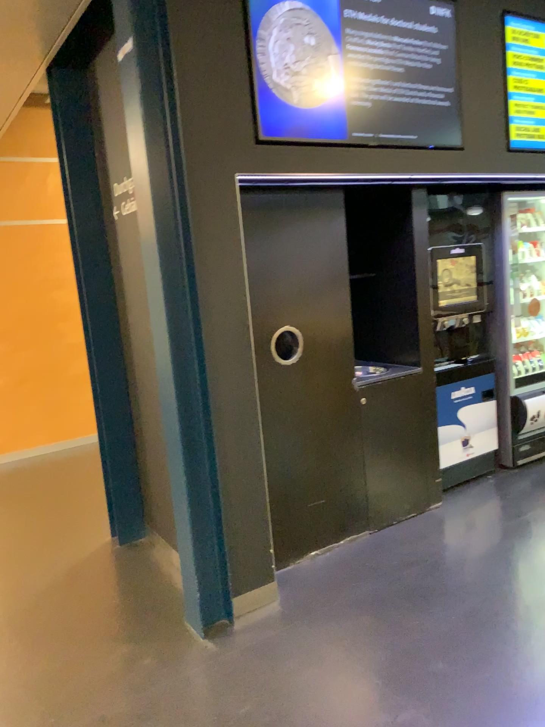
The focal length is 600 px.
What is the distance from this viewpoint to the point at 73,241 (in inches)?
132

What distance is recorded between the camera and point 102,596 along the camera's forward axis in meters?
2.86

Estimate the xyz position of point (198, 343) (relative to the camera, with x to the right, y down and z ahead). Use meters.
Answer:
(-0.29, -0.05, 2.41)

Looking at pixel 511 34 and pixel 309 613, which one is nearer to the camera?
pixel 309 613

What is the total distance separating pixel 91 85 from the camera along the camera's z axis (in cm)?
303

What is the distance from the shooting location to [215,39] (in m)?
2.38

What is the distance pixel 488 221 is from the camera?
147 inches

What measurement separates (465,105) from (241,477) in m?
2.24

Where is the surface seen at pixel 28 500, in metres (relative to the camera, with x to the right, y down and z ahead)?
(-1.66, 0.99, 4.13)

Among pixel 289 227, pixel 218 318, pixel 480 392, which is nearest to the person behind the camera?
pixel 218 318

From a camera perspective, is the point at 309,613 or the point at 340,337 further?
the point at 340,337

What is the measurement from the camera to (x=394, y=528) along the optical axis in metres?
3.31

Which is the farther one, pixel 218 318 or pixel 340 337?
pixel 340 337

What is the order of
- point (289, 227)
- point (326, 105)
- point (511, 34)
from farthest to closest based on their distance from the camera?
point (511, 34)
point (289, 227)
point (326, 105)

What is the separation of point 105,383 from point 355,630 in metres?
1.83

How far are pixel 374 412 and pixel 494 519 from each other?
0.87m

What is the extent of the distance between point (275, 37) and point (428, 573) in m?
2.49

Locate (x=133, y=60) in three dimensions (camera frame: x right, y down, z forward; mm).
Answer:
(-523, -1122, 2287)

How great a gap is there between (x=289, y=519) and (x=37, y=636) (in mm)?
1234

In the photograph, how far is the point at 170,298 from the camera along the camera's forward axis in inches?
91.8

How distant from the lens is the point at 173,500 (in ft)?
8.34

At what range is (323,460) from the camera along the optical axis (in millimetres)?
3109

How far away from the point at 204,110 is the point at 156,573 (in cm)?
218
